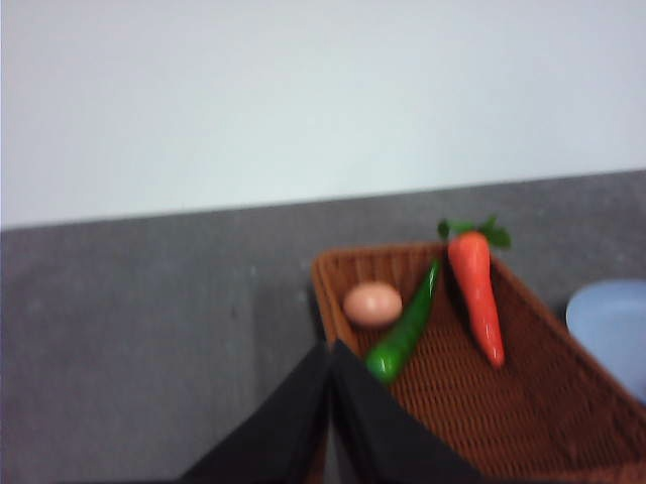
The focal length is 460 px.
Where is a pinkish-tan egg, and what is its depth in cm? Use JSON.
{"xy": [373, 303], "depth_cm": 44.3}
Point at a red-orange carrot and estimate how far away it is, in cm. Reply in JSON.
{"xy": [469, 259], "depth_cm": 45.9}
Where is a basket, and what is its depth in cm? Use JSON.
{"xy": [548, 415], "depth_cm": 36.2}
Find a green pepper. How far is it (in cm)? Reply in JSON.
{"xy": [387, 358], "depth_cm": 37.6}
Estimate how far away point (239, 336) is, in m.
0.472
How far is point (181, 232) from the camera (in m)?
0.672
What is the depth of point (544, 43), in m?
0.744
